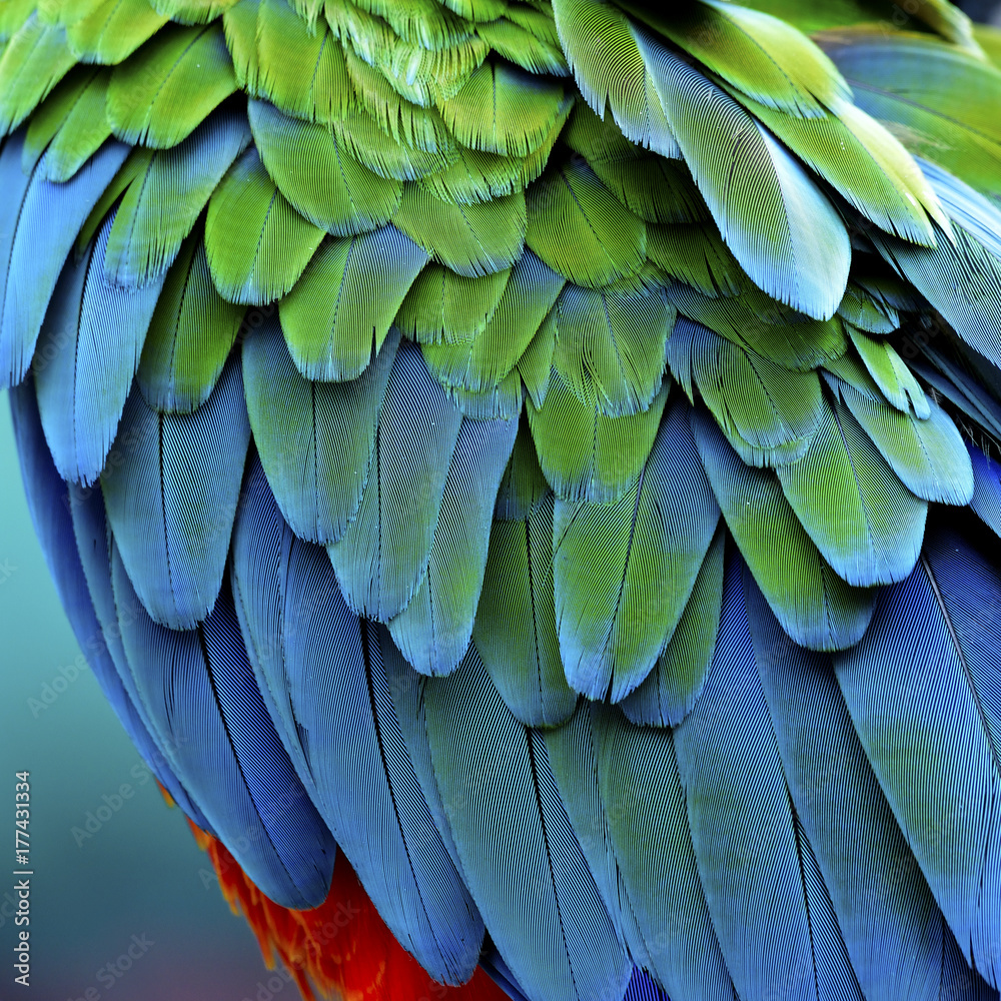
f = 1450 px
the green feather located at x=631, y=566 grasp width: 1.3 inches
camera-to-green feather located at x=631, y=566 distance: 12.2 inches
